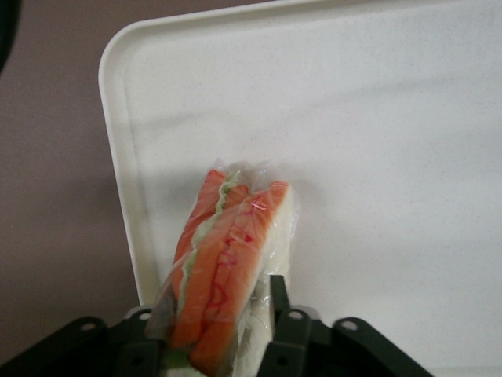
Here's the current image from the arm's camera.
my fingertips and the sandwich at column 227, row 259, less than 1 inch apart? True or false? Answer: False.
